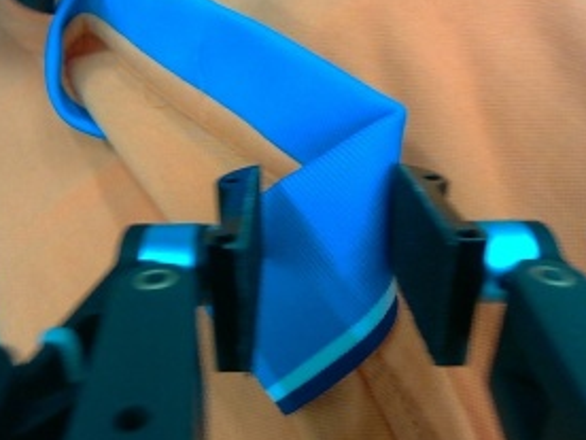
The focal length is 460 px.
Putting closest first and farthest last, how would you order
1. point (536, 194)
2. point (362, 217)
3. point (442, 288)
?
point (442, 288) < point (362, 217) < point (536, 194)

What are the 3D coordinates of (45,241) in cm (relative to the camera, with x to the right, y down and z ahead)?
(-9.7, 0.8, 17.9)

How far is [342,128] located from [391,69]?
0.038 metres

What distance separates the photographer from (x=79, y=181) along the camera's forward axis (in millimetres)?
190

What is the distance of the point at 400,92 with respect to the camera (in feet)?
0.521

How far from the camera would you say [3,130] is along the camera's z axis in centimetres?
22.0

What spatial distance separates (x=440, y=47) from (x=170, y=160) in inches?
4.05

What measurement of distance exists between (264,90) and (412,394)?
104mm

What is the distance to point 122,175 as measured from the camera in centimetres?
18.5

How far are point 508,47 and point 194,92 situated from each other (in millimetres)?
109

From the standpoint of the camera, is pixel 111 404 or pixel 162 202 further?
pixel 162 202

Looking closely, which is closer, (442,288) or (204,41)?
(442,288)

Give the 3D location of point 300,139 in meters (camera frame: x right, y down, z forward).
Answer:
(0.002, -0.026, 0.150)

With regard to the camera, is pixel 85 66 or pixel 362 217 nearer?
pixel 362 217

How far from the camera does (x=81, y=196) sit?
7.29 inches

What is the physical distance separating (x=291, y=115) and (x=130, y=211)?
0.073 meters

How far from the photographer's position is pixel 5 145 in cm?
21.4

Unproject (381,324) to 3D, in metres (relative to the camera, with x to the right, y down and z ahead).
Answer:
(0.021, 0.025, 0.112)

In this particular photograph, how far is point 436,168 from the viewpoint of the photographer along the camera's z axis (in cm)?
14.7

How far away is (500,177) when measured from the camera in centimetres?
14.1

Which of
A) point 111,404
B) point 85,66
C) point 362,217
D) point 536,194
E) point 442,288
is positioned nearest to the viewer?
point 111,404

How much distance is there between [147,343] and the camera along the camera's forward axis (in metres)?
0.060

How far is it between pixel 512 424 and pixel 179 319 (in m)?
0.055
